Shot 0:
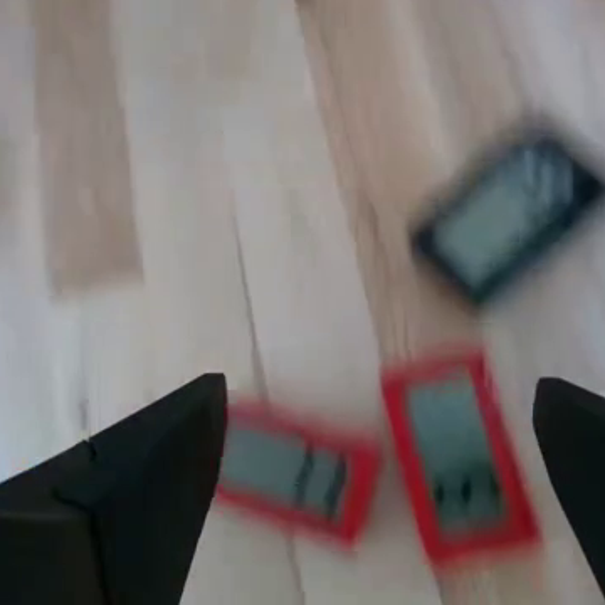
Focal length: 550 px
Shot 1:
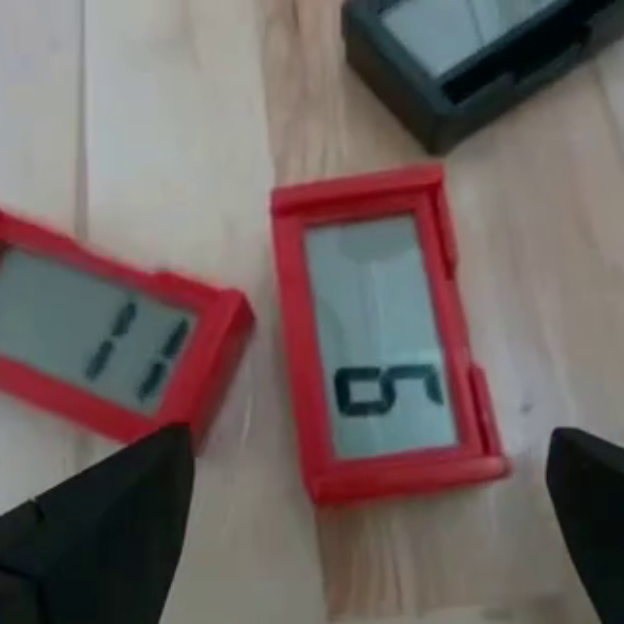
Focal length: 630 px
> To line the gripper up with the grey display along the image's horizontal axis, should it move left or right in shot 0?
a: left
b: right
b: right
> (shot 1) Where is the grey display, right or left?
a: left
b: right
a: left
